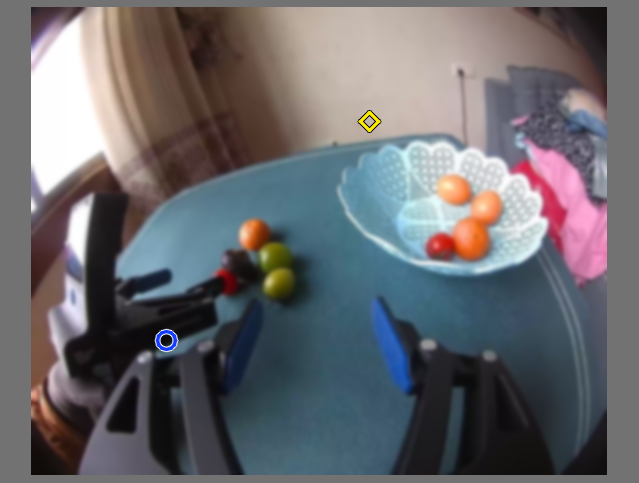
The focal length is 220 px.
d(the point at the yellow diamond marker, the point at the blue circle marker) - 1.45 m
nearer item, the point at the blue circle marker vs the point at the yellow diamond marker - The point at the blue circle marker
